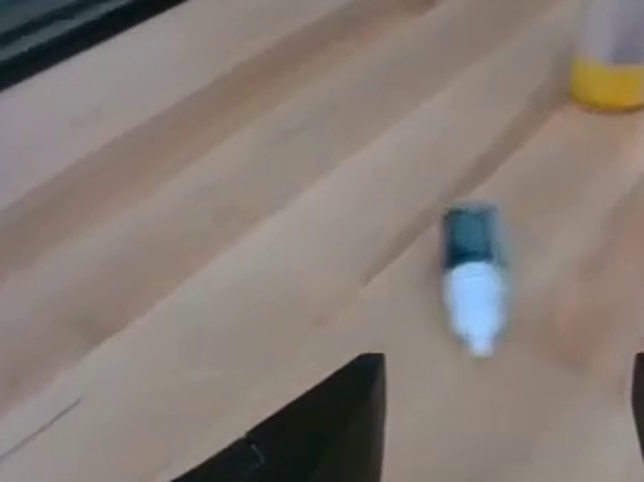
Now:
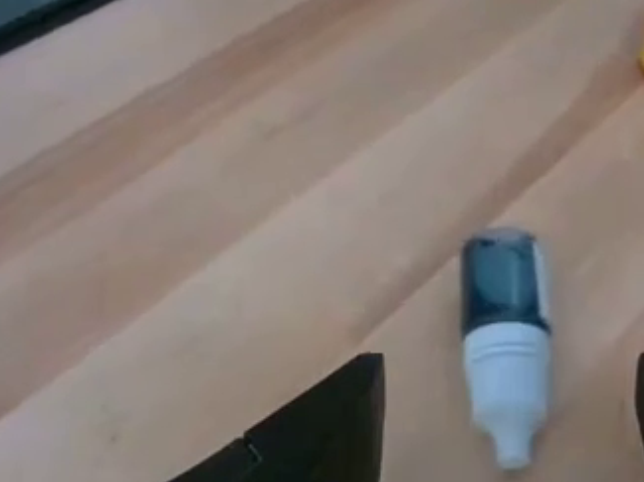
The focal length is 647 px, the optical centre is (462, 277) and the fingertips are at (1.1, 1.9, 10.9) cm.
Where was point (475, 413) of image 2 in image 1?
[452, 324]
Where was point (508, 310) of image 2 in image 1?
[477, 255]
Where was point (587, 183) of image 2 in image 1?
[529, 174]
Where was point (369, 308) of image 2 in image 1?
[362, 273]
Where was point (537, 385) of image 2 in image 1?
[498, 305]
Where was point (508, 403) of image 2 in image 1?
[477, 316]
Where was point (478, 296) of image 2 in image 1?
[456, 246]
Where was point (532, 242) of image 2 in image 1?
[493, 211]
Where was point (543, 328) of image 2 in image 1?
[503, 266]
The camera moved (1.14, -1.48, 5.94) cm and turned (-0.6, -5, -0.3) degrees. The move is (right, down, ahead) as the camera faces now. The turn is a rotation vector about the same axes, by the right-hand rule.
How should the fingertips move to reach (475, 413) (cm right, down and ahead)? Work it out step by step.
Same point in image 1: (452, 324)
Lens distortion: small
Without the rotation = (452, 324) rotated by (0.6, 5, 0.3) degrees = (508, 317)
Parallax in y = 317 − 413 = -96 px
Pixels from centre = 317 − 277 = 40 px
Depth = (focal length × move down − pixels from centre × move ahead) / parallax = (647 × (-1.48) − 40 × 5.94) / (-96) = (-957.56 − 237.6) / (-96) = -1195.16 / (-96) = 12.4 cm
Right of the camera = (x − centre x) × depth / focal length = (475 − 462) × 12.4 / 647 = 0.2 cm
Down from the camera = (y − centre y) × depth / focal length = (413 − 277) × 12.4 / 647 = 2.6 cm
From the fingertips = (right, down, depth) − fingertips = (0.2, 2.6, 12.4) − (1.1, 1.9, 10.9) = (-0.9, 0.7, 1.5) cm
Between the fingers? maybe
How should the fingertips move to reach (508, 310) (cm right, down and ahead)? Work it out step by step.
Same point in image 1: (477, 255)
Lens distortion: small
Without the rotation = (477, 255) rotated by (0.6, 5, 0.3) degrees = (534, 248)
Parallax in y = 248 − 310 = -62 px
Pixels from centre = 248 − 277 = -29 px
Depth = (focal length × move down − pixels from centre × move ahead) / parallax = (647 × (-1.48) − (-29) × 5.94) / (-62) = (-957.56 − (-172.26)) / (-62) = -785.3 / (-62) = 12.7 cm
Right of the camera = (x − centre x) × depth / focal length = (508 − 462) × 12.7 / 647 = 0.9 cm
Down from the camera = (y − centre y) × depth / focal length = (310 − 277) × 12.7 / 647 = 0.6 cm
From the fingertips = (right, down, depth) − fingertips = (0.9, 0.6, 12.7) − (1.1, 1.9, 10.9) = (-0.2, -1.3, 1.8) cm
Between the fingers? no
